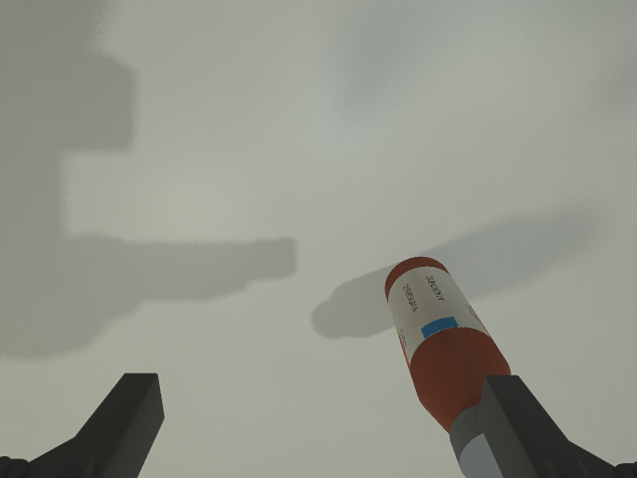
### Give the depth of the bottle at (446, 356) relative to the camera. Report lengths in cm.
19.3 cm or so.

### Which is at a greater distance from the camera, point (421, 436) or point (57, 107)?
Probably point (421, 436).

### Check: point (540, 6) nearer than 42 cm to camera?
yes

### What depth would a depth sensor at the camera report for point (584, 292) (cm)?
Its depth is about 29.4 cm.

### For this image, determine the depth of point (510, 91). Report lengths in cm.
That's 24.4 cm.

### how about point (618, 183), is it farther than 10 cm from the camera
yes

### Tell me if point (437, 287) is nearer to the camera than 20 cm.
no

